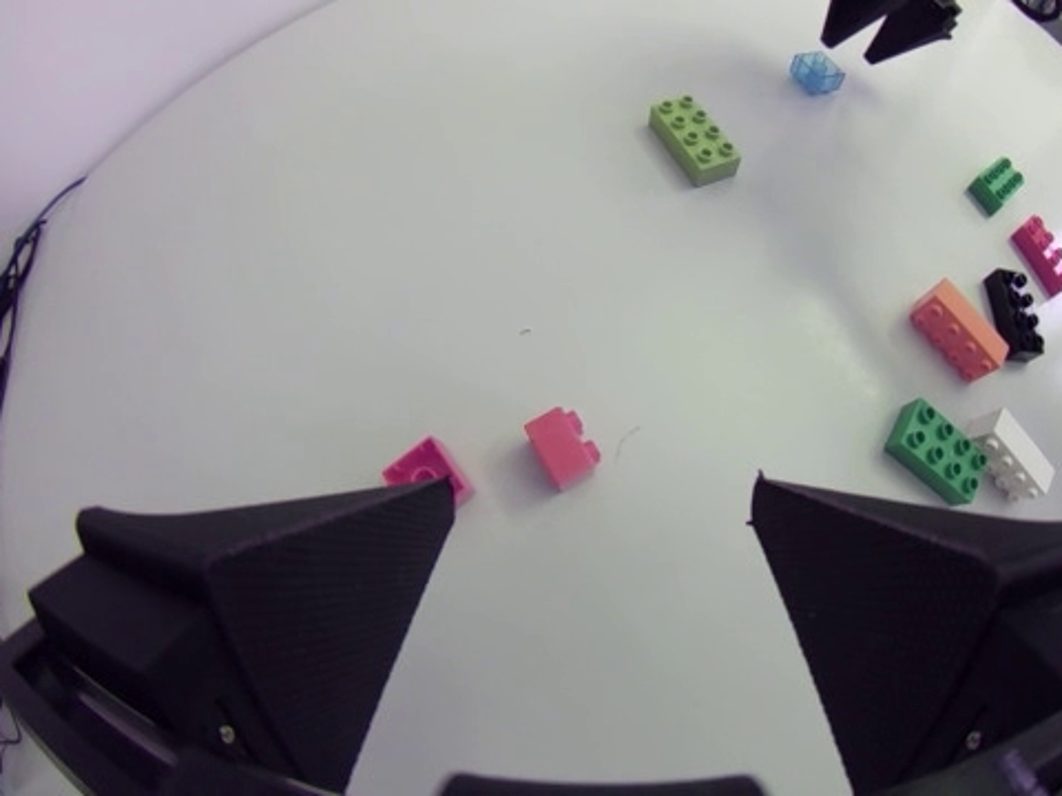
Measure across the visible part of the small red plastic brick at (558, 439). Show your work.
Physical span ≈ 3.2 cm
Opposite edges: (544, 415), (582, 477)
Span in pixels = √((582 - 544)² + (477 - 415)²) = 73 px
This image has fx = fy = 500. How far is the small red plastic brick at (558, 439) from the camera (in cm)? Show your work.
Depth = focal length × physical span / span in pixels = 500 × 3.2 / 73 = 21.9 cm
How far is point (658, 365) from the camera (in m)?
0.26
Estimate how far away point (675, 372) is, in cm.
25.9
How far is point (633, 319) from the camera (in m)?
0.27
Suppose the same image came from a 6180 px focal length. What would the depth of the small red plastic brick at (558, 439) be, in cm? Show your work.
Depth = focal length × physical span / span in pixels = 6180 × 3.2 / 73 = 270.9 cm
